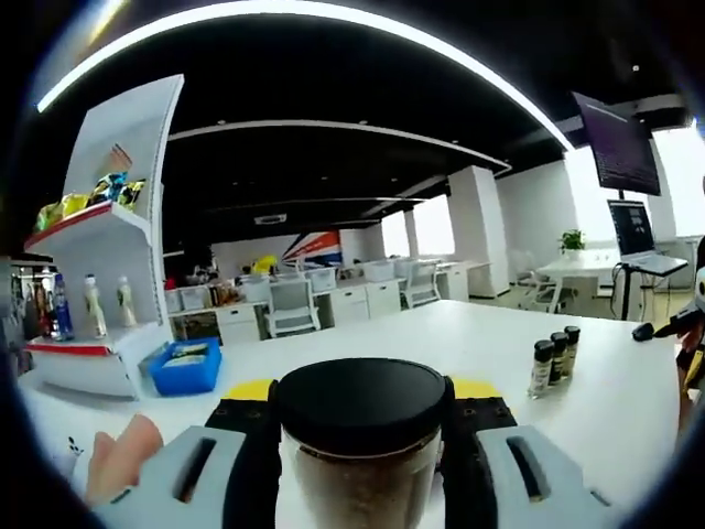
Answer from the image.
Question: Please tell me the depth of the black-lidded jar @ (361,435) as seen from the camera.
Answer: Around 0.07 meters.

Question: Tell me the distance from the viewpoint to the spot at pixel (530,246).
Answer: Around 3.95 meters.

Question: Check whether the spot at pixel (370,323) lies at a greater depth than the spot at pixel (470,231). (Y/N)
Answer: N.

